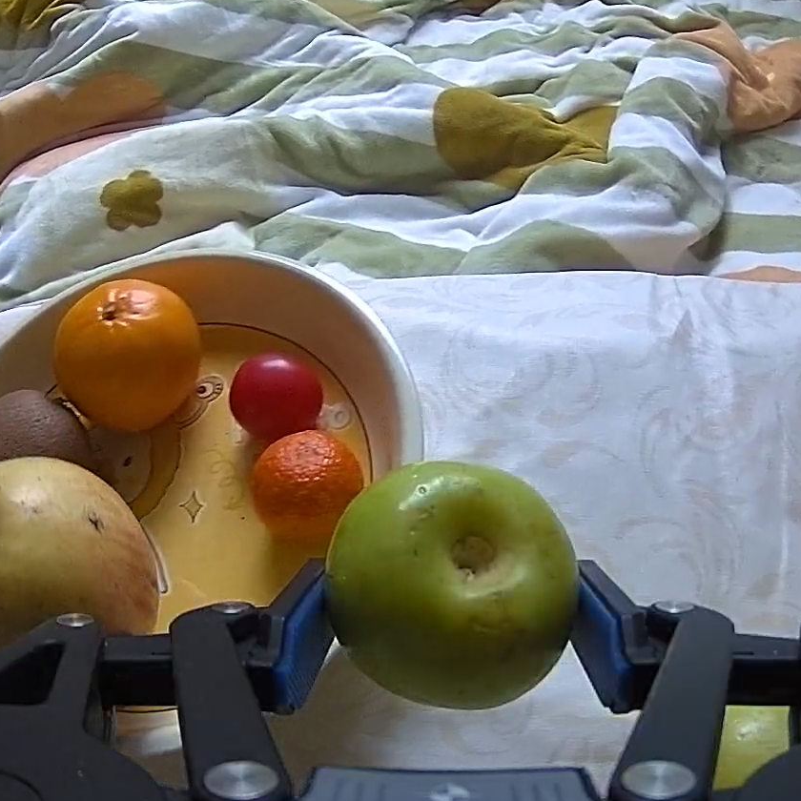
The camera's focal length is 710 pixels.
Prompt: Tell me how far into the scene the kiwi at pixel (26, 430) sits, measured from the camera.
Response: 211 millimeters

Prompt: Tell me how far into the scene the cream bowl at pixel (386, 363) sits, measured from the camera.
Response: 230 millimeters

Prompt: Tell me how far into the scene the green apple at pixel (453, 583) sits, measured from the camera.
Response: 111 millimeters

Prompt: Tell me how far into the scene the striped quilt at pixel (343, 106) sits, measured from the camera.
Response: 649 millimeters

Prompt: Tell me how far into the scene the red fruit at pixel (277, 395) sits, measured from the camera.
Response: 233 millimeters

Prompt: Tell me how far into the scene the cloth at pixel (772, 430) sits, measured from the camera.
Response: 243 millimeters

